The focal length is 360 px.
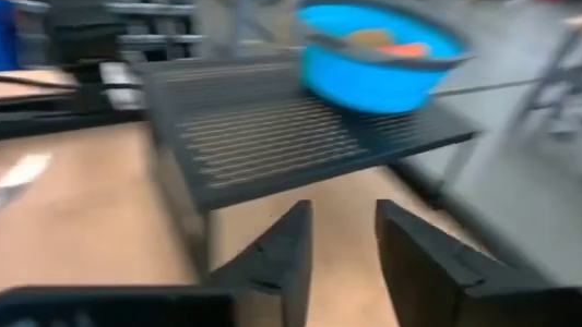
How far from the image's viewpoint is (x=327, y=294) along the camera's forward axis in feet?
1.140

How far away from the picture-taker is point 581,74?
208.2 centimetres

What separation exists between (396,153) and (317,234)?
142 millimetres

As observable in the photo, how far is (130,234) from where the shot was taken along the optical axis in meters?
0.368

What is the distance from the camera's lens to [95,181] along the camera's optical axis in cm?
41.5

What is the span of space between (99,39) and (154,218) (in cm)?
22.5

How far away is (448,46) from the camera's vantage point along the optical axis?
1.246 feet

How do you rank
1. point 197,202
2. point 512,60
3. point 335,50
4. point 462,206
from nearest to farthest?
point 197,202, point 335,50, point 462,206, point 512,60

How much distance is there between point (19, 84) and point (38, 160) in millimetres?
157

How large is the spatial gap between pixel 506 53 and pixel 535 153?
80.43 inches

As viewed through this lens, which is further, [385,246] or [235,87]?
[235,87]

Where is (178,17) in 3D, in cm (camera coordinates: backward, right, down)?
(-199.6, -63.5, -82.7)

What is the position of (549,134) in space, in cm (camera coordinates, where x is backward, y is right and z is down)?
(-260.9, 201.4, -22.4)

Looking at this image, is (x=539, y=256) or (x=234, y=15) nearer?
(x=539, y=256)

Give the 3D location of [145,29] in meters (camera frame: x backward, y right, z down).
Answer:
(-1.938, -0.794, -0.734)

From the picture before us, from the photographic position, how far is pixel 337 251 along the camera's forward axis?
0.390m

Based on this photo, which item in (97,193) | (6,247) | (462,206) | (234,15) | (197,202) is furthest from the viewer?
(234,15)

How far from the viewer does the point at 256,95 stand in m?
0.350

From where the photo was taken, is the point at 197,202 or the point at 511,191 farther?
the point at 511,191

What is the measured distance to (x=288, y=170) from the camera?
10.78 inches

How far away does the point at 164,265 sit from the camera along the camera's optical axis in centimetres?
34.7

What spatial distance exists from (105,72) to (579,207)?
2.448 meters

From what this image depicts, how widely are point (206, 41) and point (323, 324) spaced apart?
247.8 cm
